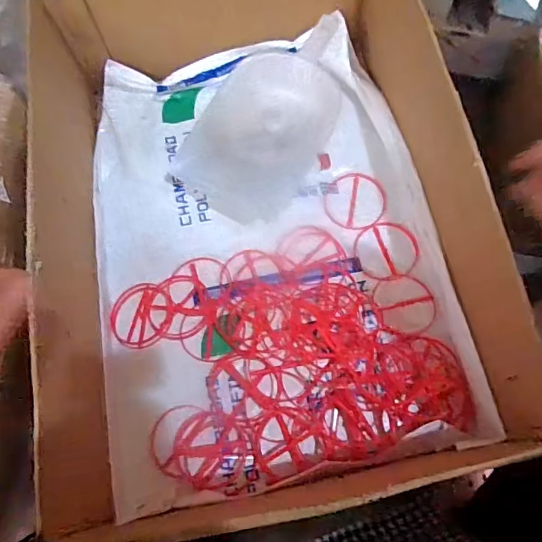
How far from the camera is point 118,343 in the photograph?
0.575 m

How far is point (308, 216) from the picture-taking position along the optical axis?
651 mm

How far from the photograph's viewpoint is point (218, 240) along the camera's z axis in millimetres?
640

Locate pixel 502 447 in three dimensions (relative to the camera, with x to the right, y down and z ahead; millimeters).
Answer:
(212, 162, 429)

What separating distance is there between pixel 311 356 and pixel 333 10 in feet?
1.476

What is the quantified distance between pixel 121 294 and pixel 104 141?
200mm

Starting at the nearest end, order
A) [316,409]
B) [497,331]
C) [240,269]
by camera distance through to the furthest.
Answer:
1. [497,331]
2. [316,409]
3. [240,269]

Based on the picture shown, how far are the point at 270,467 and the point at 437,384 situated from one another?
0.724 feet

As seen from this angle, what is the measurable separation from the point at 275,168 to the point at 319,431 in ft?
1.139

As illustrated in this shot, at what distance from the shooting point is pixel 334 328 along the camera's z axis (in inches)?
23.16

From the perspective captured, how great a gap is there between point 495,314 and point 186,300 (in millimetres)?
357

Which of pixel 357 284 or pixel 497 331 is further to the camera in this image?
pixel 357 284

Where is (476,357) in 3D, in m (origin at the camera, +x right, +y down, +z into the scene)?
(0.224, 0.094, 0.517)

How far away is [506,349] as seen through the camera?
1.528 feet

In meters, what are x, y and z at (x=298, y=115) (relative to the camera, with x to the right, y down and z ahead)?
(0.037, -0.207, 0.652)

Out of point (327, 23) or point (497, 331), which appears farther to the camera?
point (327, 23)

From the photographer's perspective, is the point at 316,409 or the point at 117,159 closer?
the point at 316,409

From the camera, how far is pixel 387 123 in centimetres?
64.0

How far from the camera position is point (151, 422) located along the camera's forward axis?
55.1 cm

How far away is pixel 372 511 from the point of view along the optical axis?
0.525 metres

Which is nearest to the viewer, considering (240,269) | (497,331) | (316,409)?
(497,331)

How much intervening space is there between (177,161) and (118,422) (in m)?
0.342

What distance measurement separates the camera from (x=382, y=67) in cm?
63.8
